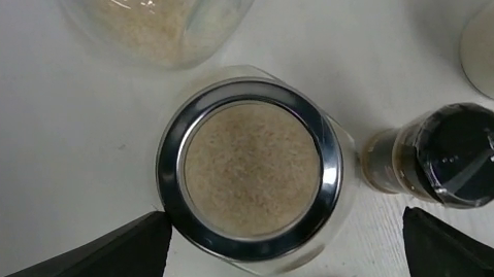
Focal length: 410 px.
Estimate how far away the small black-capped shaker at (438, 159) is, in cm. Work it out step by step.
True span: about 3.8 cm
Endpoints: (429, 200), (451, 105)
Apparent span = sqrt((451 - 429)^2 + (200 - 105)^2) = 98 px
Depth = focal length * true span / apparent span = 410 * 3.8 / 98 = 15.9 cm
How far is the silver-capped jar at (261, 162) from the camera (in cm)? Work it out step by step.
True span: about 6.6 cm
Endpoints: (208, 253), (302, 95)
Apparent span = sqrt((302 - 208)^2 + (253 - 95)^2) = 184 px
Depth = focal length * true span / apparent span = 410 * 6.6 / 184 = 14.7 cm
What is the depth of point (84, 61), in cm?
24.3
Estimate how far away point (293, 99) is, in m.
0.148
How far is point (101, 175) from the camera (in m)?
0.243
